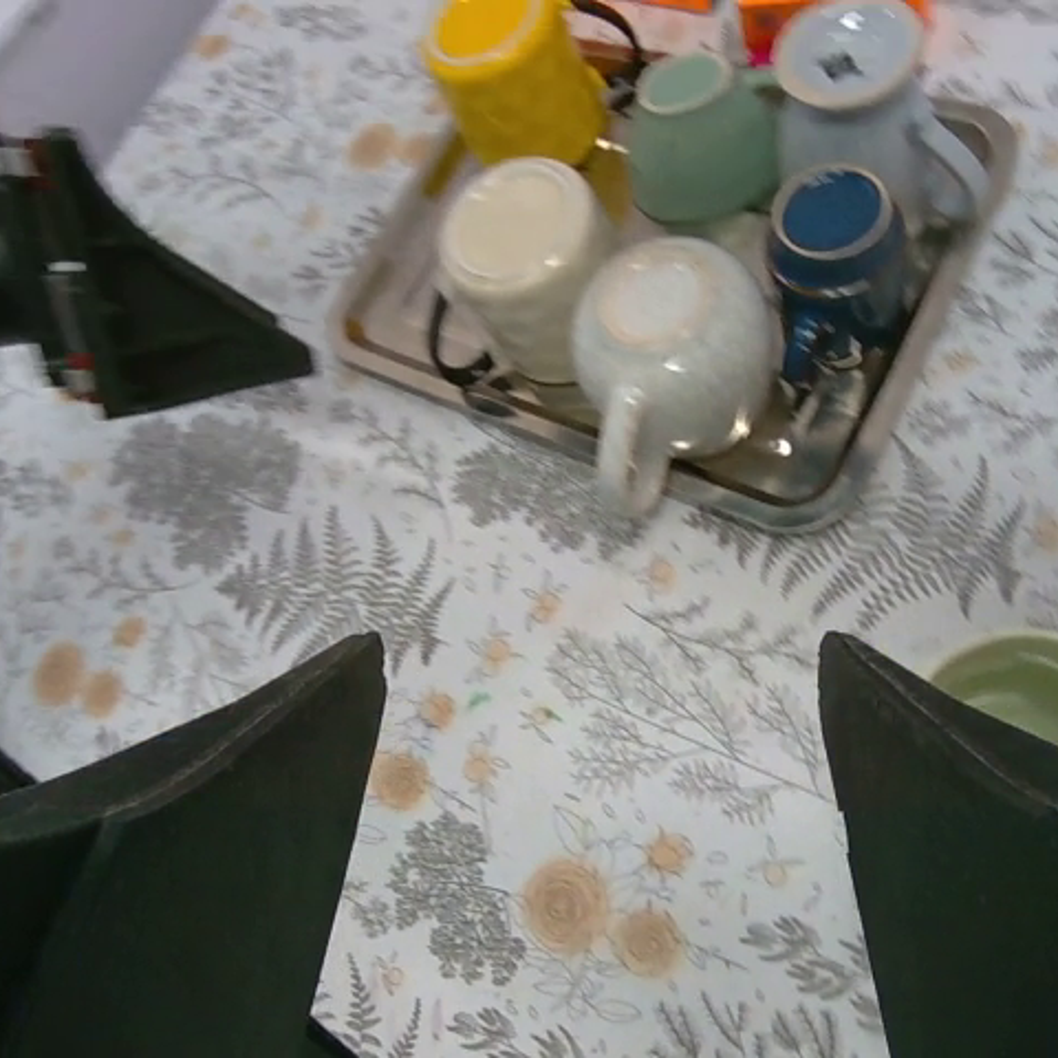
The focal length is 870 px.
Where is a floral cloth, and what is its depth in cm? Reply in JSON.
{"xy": [598, 865], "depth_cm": 39.9}
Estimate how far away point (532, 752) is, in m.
0.426
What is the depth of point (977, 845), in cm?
8.4
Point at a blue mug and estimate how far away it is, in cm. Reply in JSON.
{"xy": [838, 241], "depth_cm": 37.2}
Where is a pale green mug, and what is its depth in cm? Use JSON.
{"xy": [702, 133], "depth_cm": 45.4}
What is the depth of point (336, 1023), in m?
0.411
